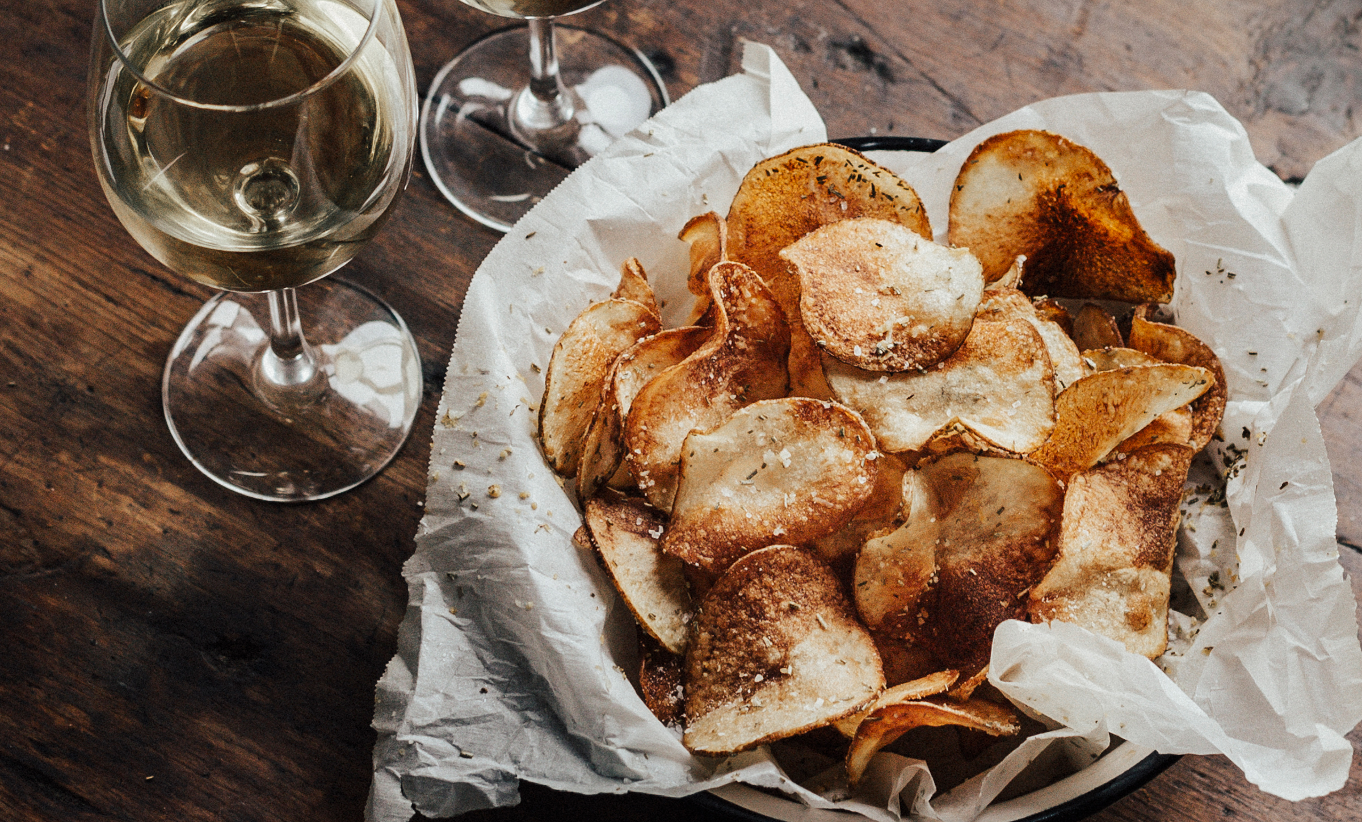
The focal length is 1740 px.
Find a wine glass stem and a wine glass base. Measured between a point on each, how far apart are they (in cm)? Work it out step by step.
Wine glass stem: at (542, 90), depth ≈ 49.2 cm
Wine glass base: at (305, 420), depth ≈ 46.5 cm
Gap across the image ≈ 11.1 cm
Depth gap = 49.2 - 46.5 = 2.7 cm
Straight-line distance = √(gap across the image² + depth gap²) = √(11.1² + 2.7²) = 11.4 cm
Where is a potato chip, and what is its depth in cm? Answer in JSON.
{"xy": [802, 212], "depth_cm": 43.0}
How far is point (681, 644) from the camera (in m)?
0.407
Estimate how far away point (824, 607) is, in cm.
40.3
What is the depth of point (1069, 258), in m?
0.437
